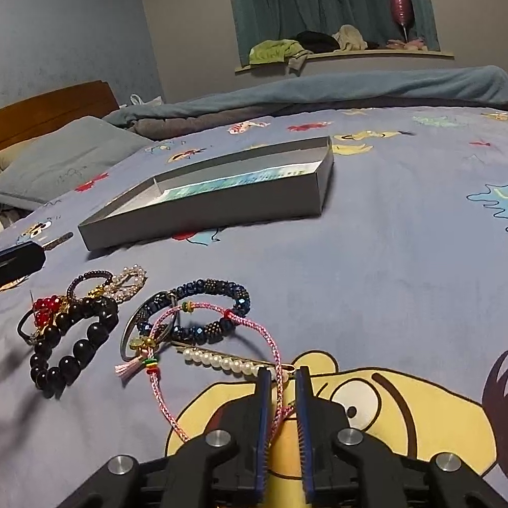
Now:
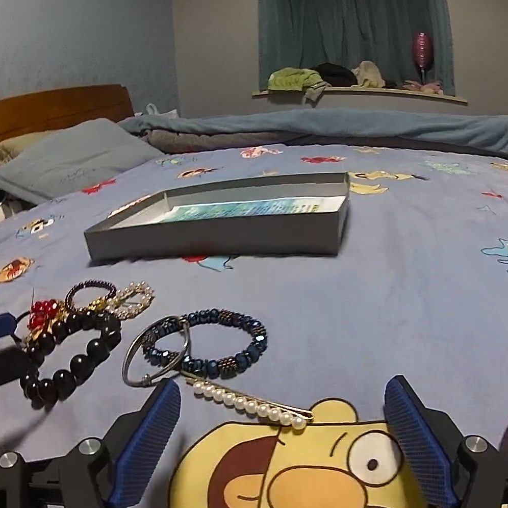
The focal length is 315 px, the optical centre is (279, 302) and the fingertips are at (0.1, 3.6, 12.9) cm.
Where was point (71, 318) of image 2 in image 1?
[73, 309]
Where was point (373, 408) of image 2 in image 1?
[352, 358]
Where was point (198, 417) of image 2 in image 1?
[189, 382]
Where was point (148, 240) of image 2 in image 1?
[139, 225]
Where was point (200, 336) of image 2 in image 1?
[188, 307]
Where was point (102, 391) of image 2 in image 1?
[105, 371]
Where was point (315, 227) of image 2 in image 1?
[297, 190]
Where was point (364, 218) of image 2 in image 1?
[348, 177]
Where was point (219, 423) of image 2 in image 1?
[208, 385]
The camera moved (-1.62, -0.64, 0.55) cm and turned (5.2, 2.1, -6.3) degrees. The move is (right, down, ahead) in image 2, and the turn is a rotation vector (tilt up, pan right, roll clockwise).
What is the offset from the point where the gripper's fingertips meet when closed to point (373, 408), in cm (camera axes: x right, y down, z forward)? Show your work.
In image 1: (352, 358)
Lens distortion: too large to triangulate
Depth by eye ≈ 12.4 cm
Right of the camera ≈ 4.0 cm
Down from the camera ≈ 4.5 cm
From the fingertips = (right, down, depth) − fingertips = (4.0, 4.5, 12.4) − (0.1, 3.6, 12.9) = (3.9, 0.9, -0.5) cm
Would closing now pinch that exact spot? maybe
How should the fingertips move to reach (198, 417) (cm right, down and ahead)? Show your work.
In image 1: (189, 382)
Lens distortion: significant, but it mostly cancels in the depth
With the camera's turn undone = (189, 382) rotated by (-5.2, -2.1, 6.3) degrees = (164, 403)
Parallax in x = 164 − 198 = -34 px
Pixels from centre = 164 − 279 = -115 px
Depth = (focal length × move right − pixels from centre × move ahead) / parallax = (315 × (-1.62) − (-115) × 0.55) / (-34) = (-510.3 − (-63.25)) / (-34) = -447.05 / (-34) = 13.1 cm
Right of the camera ≈ -3.6 cm
Down from the camera ≈ 5.2 cm
From the fingertips = (right, down, depth) − fingertips = (-3.6, 5.2, 13.1) − (0.1, 3.6, 12.9) = (-3.7, 1.6, 0.2) cm
Would closing now pinch that exact spot? maybe
